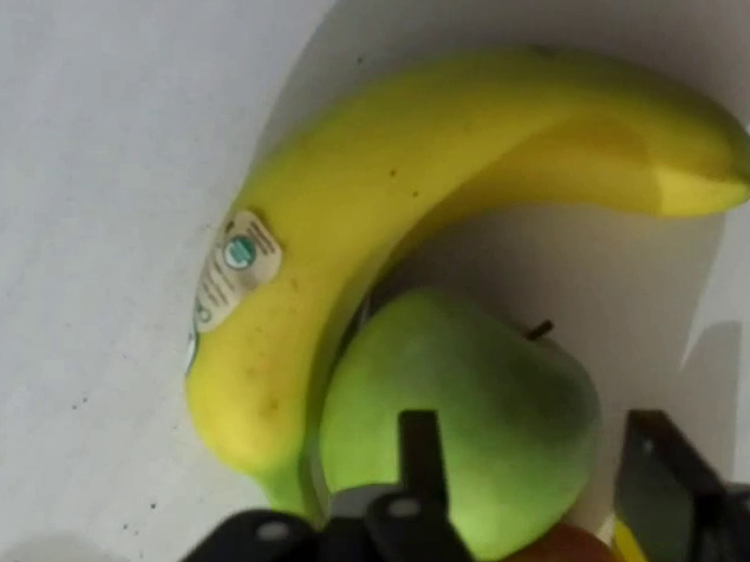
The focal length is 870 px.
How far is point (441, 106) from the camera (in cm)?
21.1
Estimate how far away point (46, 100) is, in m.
0.216
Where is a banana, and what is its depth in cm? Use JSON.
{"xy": [515, 125], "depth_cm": 21.5}
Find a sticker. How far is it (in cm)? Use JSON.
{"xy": [242, 265], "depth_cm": 20.7}
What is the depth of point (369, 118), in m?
0.210
